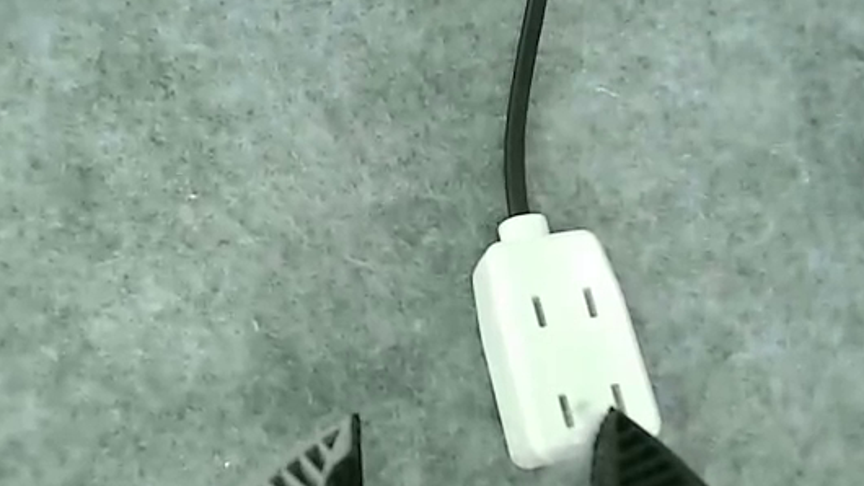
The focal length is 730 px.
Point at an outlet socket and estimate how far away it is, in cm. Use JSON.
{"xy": [563, 343], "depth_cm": 15.8}
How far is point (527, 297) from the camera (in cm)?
16.0
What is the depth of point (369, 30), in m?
0.19
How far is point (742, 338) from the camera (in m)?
0.19
